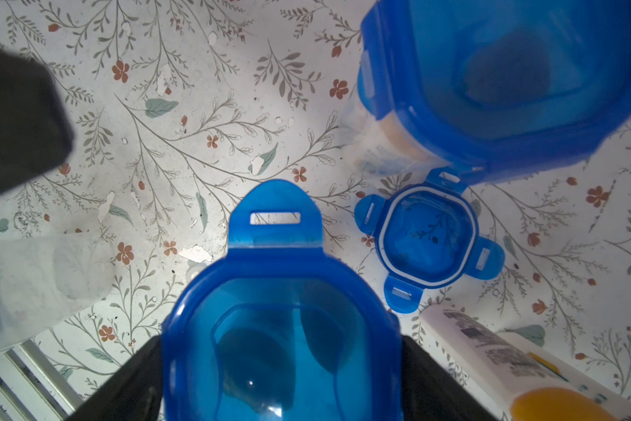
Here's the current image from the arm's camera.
- how much to nudge the hand left or right for the blue lid at (295, 380)
Measure in cm.
- right by 0.4 cm
